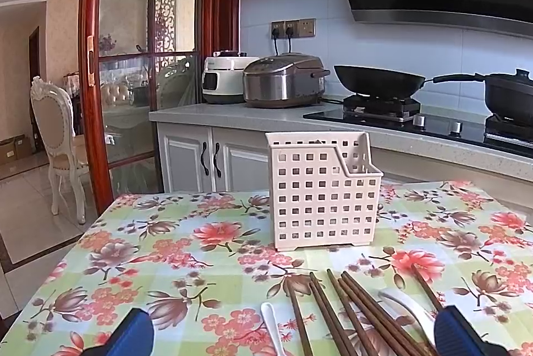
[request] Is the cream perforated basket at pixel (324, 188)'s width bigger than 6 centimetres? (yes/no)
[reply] yes
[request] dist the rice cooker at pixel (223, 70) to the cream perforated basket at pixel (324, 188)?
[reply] 119.3 centimetres
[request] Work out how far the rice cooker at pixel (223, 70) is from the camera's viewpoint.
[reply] 139.5 centimetres
